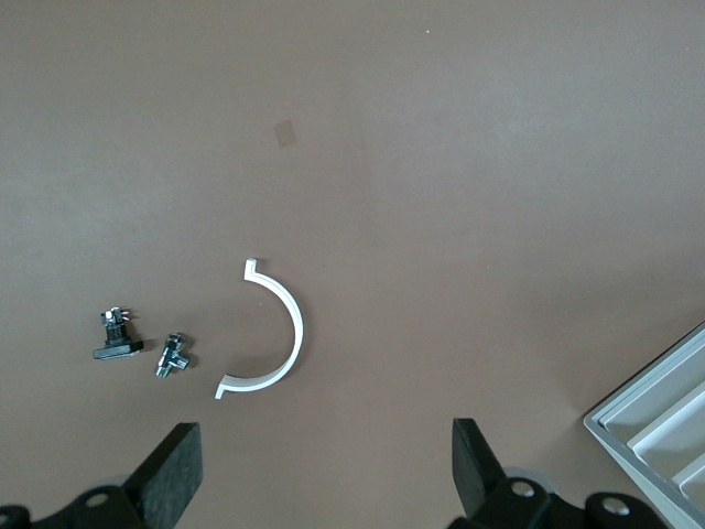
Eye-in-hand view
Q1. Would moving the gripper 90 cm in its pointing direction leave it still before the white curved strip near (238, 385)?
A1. no

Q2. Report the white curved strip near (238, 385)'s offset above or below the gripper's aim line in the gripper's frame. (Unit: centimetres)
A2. down 12.9 cm

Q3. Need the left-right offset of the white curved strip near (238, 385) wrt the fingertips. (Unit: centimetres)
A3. left 14.9 cm

